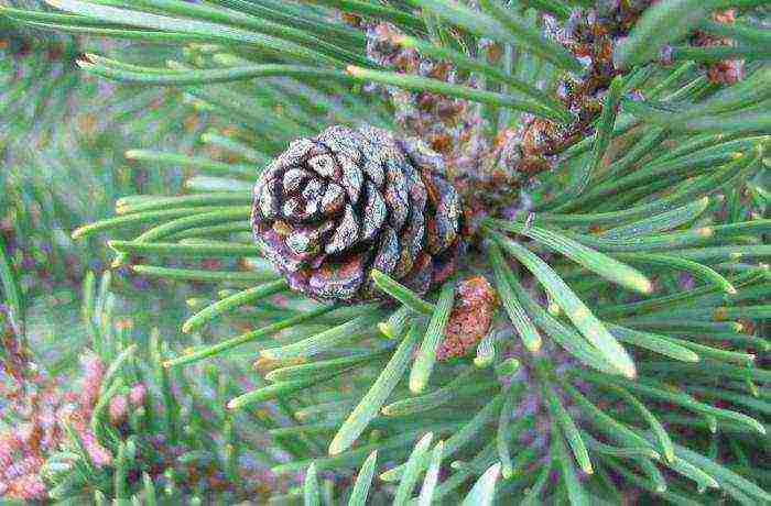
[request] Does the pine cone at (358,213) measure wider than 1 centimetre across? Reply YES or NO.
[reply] YES
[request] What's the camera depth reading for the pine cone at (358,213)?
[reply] 20.3 centimetres
